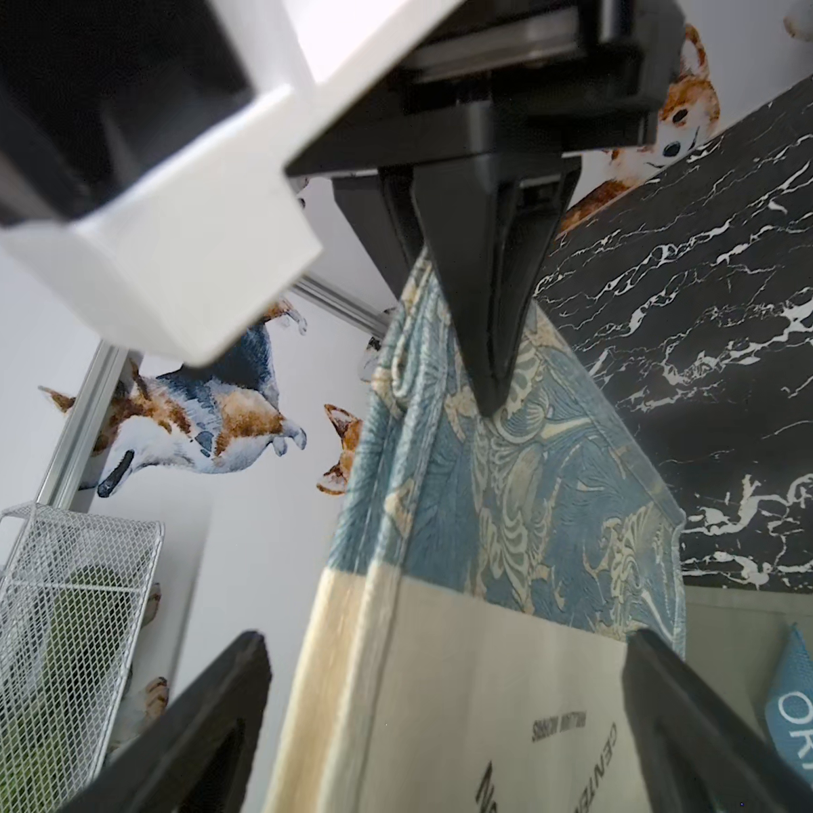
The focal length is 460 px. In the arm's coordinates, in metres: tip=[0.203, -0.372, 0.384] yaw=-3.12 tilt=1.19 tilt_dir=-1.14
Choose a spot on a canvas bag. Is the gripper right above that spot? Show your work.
Canvas bag: pixel (489, 549)
Where the gripper would land: (810, 681)
Error right in the picture ≈ -0.009 m
Error up in the picture ≈ 0.026 m
Picture right, in the arm's axes = (cos(yaw), sin(yaw)) = (cos(-3.12), sin(-3.12)) = (-1.000, -0.022)
Picture up, in the arm's axes = (-sin(yaw), cos(yaw)) = (0.022, -1.000)
Move = error right · picture right + error up · picture up = -0.009 · (-1.000, -0.022) + 0.026 · (0.022, -1.000) = (0.010, -0.026) m
Target = tip + move = (0.203, -0.372) + (0.010, -0.026) = (0.213, -0.398) m
Distance to move = √(0.010² + (-0.026)²) = 0.028 m
Lined up (within 0.02 m)? 0.028 ≥ 0.02, so no
